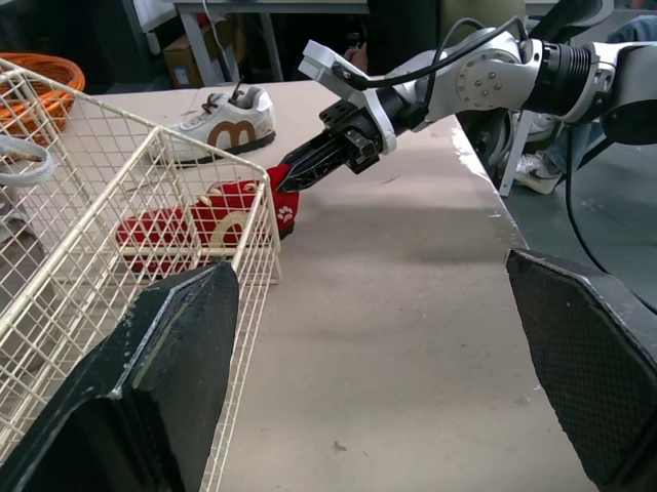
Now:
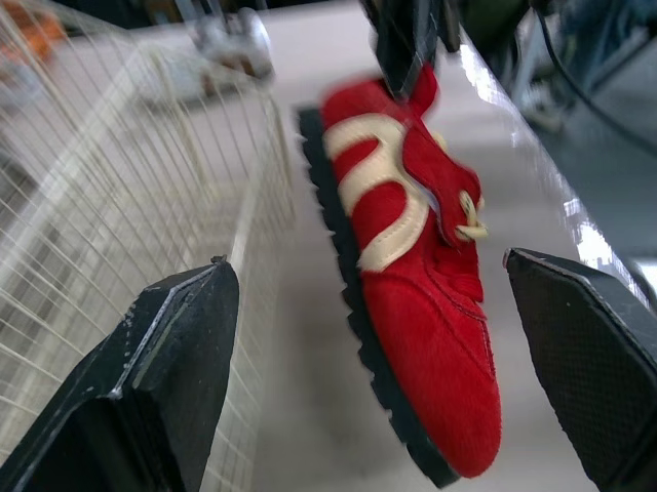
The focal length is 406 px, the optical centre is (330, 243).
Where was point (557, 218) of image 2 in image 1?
hidden
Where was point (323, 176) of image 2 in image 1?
moved
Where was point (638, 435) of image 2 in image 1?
on the gripper
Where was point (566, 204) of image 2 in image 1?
hidden
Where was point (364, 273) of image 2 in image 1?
moved
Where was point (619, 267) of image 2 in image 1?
hidden
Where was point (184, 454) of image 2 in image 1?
on the gripper
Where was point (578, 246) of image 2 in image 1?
hidden
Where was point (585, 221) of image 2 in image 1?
hidden
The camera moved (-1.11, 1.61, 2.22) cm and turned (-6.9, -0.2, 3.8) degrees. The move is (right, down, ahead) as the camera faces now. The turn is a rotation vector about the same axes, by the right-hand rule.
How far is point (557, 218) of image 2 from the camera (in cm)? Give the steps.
Same point in image 1: hidden, so can't triangulate
Depth ≈ 29.5 cm
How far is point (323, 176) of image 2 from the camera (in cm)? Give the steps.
Same point in image 1: it moved, so can't triangulate
Depth ≈ 15.5 cm
